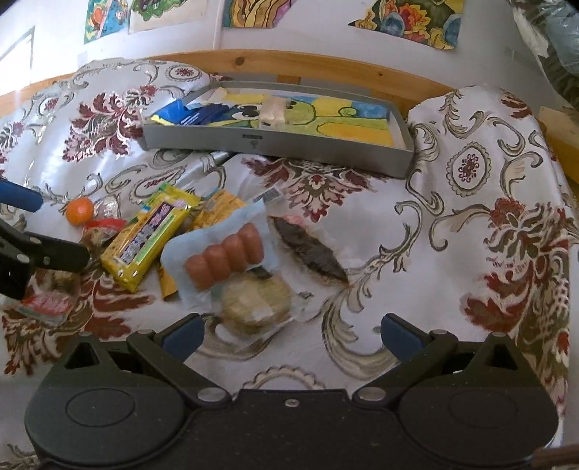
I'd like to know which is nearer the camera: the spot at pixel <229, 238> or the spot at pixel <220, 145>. The spot at pixel <229, 238>.
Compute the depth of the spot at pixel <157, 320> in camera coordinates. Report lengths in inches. 6.7 in.
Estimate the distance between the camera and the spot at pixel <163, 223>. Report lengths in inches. 9.2 in.
